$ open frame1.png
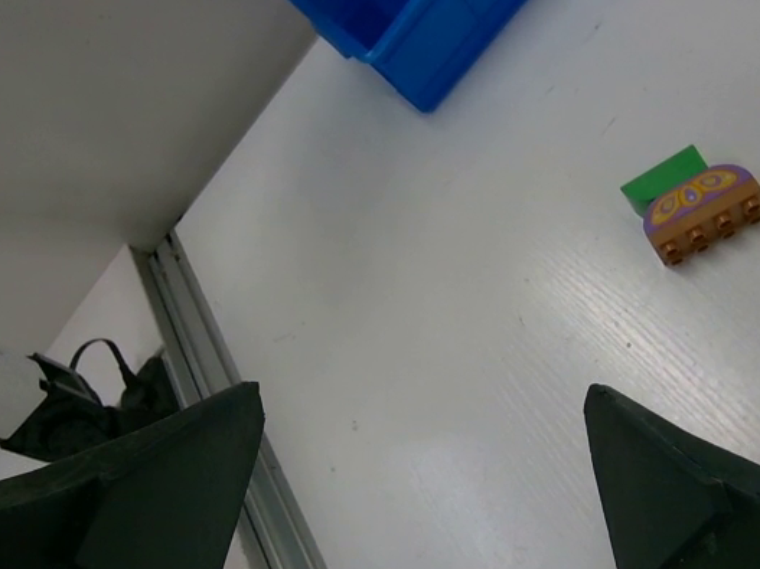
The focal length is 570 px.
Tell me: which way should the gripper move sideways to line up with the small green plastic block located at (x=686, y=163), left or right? Right
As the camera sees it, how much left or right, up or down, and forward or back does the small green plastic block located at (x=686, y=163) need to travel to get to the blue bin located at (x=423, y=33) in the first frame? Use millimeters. Left: 158 millimeters, up: 133 millimeters and forward: 110 millimeters
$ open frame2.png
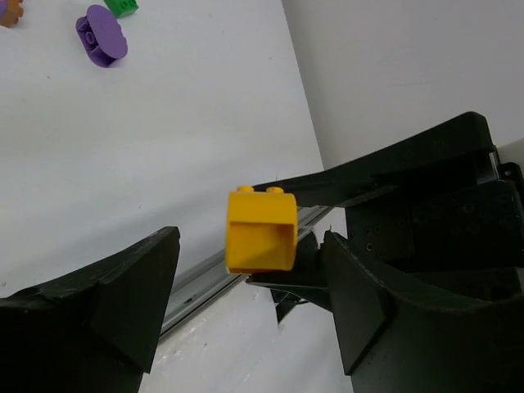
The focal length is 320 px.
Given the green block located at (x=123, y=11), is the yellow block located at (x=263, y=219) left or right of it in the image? Right
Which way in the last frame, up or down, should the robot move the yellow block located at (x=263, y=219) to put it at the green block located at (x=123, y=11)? Up
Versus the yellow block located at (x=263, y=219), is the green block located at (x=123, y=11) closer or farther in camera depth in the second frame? Farther
